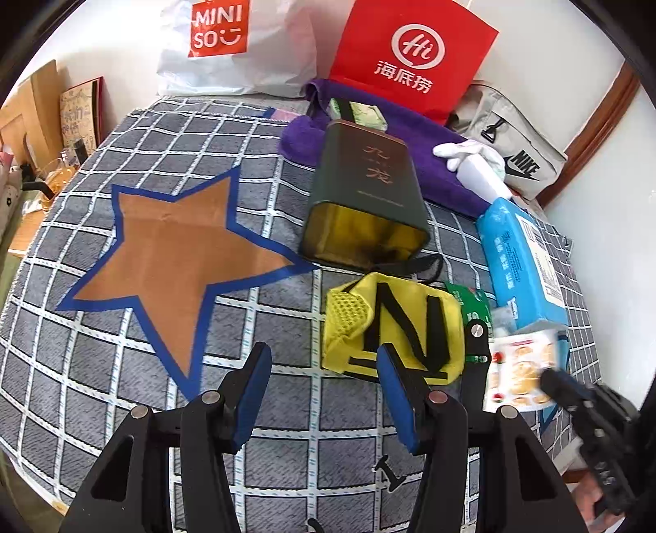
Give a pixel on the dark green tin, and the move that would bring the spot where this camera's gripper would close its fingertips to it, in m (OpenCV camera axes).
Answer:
(365, 192), offset (0.025, -0.091, 0.016)

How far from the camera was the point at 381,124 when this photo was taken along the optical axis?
28.8 centimetres

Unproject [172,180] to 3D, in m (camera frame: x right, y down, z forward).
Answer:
(-0.137, -0.094, 0.183)

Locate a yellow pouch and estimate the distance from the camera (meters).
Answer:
[394,323], 0.161 meters

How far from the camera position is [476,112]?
1.077 ft

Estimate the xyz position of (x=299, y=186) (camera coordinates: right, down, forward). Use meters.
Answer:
(-0.022, -0.091, 0.220)

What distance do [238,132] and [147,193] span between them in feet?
0.43

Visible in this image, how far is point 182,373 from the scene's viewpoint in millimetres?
125

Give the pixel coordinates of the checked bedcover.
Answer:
(255, 443)

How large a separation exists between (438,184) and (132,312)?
30.4cm

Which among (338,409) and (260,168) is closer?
(338,409)

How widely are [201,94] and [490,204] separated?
16.92 inches

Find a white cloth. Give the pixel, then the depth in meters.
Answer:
[471, 149], 0.281 meters

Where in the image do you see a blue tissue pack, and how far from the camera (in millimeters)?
(522, 261), 196 millimeters

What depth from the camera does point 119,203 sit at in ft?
0.51

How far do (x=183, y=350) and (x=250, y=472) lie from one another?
3.25 inches

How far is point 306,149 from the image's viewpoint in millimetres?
221

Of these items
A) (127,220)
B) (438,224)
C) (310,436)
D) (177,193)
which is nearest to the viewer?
(310,436)

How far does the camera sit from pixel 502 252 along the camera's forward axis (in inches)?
8.96

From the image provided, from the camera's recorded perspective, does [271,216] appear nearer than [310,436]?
No

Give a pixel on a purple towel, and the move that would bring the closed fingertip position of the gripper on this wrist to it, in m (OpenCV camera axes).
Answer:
(429, 164), offset (0.153, -0.209, 0.181)

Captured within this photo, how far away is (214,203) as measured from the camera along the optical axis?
0.603ft

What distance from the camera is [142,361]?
11.9 cm
